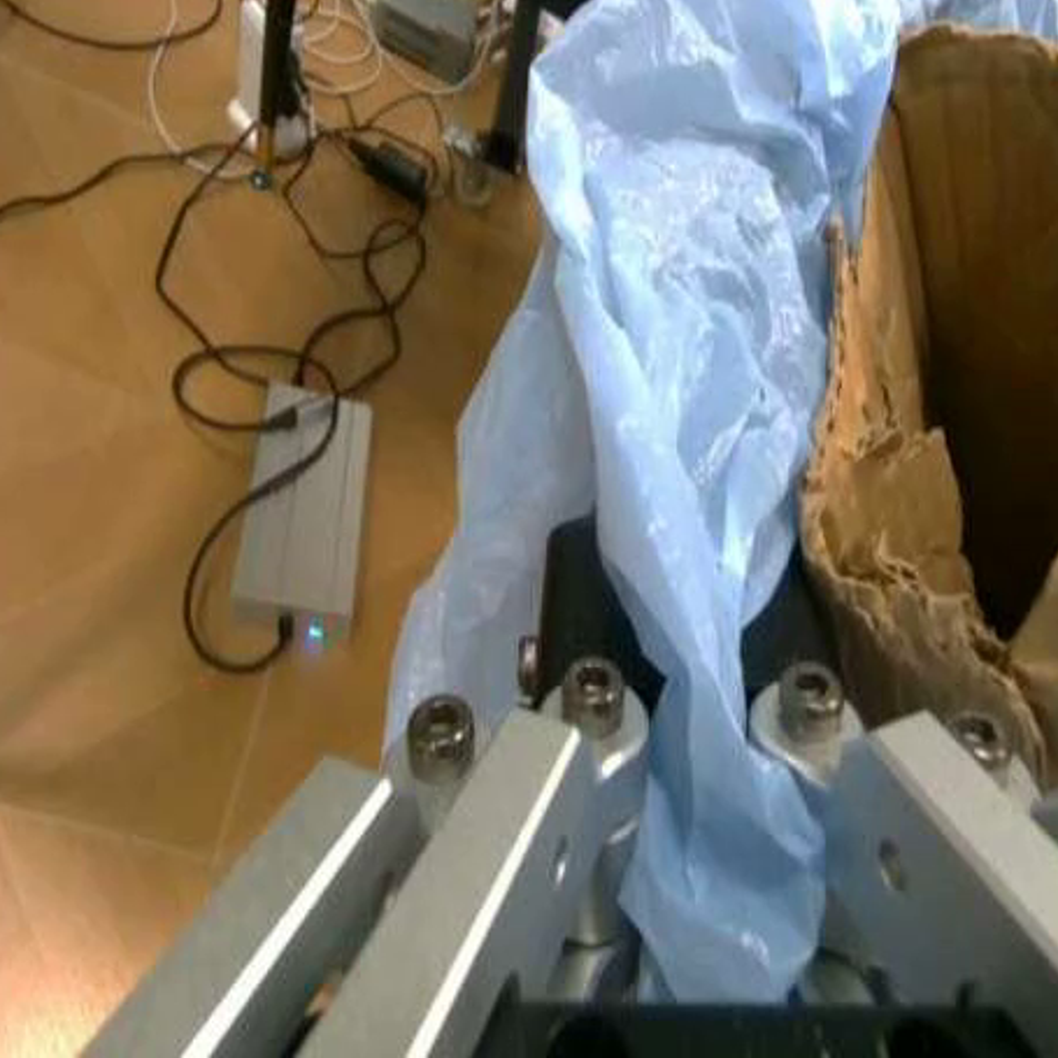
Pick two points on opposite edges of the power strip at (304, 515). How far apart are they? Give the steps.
Actual span: about 11.9 cm
Endpoints: (255, 506), (358, 525)
Apparent span = sqrt((358 - 255)^2 + (525 - 506)^2) = 105 px
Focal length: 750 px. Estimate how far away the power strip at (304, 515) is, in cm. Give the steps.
Depth = focal length * actual span / apparent span = 750 * 11.9 / 105 = 85.0 cm
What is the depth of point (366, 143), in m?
1.310
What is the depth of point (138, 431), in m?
0.914
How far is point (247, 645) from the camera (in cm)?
84.8
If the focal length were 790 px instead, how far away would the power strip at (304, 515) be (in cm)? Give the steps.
Depth = focal length * actual span / apparent span = 790 * 11.9 / 105 = 89.5 cm
